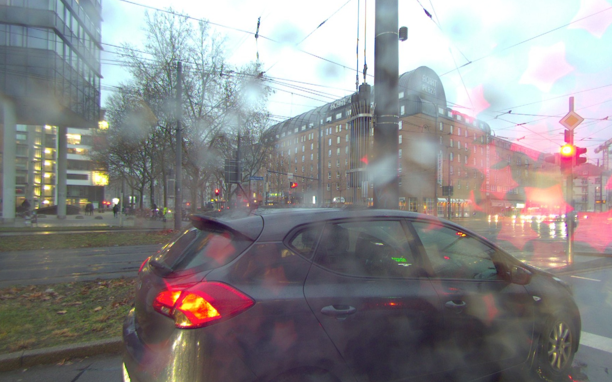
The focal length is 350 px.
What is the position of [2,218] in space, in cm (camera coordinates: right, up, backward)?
(-2455, -214, -2781)

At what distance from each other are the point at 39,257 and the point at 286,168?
44.3 ft

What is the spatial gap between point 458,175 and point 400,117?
78102 mm

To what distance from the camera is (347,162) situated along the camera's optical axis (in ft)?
21.2

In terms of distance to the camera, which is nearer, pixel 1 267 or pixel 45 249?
pixel 1 267

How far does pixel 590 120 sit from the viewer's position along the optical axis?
10021 mm

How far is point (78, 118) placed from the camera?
3618 centimetres

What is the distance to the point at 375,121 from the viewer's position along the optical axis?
250 inches

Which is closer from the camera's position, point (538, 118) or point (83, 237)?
point (538, 118)

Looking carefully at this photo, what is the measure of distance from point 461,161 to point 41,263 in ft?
267

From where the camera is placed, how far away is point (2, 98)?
92.4 feet

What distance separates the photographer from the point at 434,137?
7072 cm

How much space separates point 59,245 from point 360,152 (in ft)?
40.0

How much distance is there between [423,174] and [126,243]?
6216 cm

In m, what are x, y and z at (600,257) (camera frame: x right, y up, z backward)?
(8.55, -1.88, -10.35)

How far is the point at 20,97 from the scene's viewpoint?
2909 cm

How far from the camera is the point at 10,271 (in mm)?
7735

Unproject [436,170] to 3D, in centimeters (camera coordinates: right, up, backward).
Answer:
(2592, 394, -7057)

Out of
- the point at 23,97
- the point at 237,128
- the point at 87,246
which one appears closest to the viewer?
the point at 87,246

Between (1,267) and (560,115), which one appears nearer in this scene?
(1,267)

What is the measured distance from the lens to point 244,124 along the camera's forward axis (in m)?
37.8

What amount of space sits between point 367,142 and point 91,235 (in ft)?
49.8

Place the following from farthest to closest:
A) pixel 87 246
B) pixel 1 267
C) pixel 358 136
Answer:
pixel 87 246, pixel 1 267, pixel 358 136
